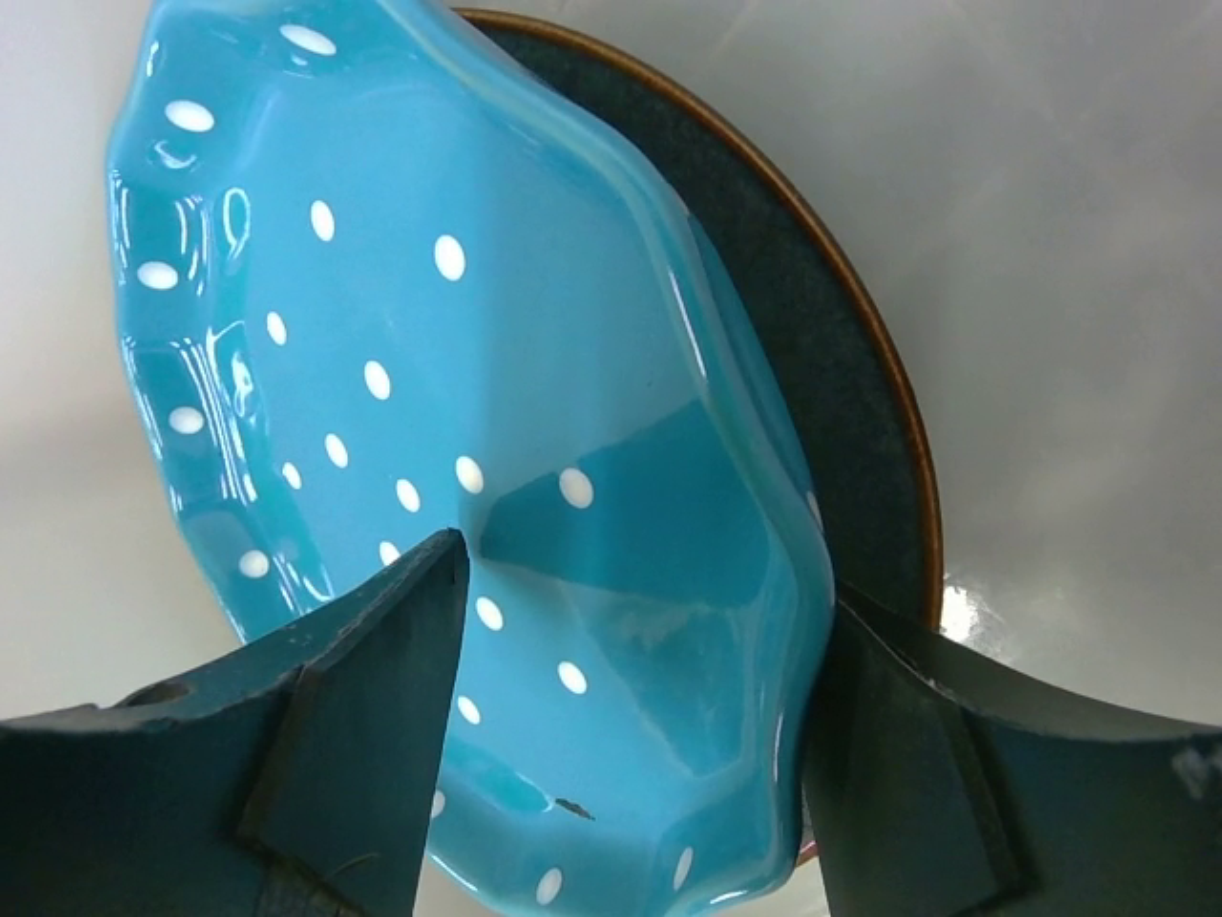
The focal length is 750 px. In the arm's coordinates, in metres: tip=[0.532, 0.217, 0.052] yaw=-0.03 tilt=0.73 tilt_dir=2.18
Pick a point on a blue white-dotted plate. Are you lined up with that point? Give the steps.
Blue white-dotted plate: pixel (422, 304)
Where the gripper would land if lowered vertically: (609, 564)
Offset right in the image ≈ -0.035 m
Offset up in the image ≈ 0.051 m
Image right, in the arm's axes = (cos(yaw), sin(yaw)) = (cos(-0.03), sin(-0.03)) = (1.000, -0.030)
Image up, in the arm's axes = (-sin(yaw), cos(yaw)) = (0.030, 1.000)
Move = offset right × image right + offset up × image up = -0.035 × (1.000, -0.030) + 0.051 × (0.030, 1.000) = (-0.033, 0.052) m
Target = tip + move = (0.532, 0.217) + (-0.033, 0.052) = (0.499, 0.269) m
Length of the move = √((-0.033)² + 0.052²) = 0.062 m
Lined up (within 0.02 m)? 0.062 ≥ 0.02, so no
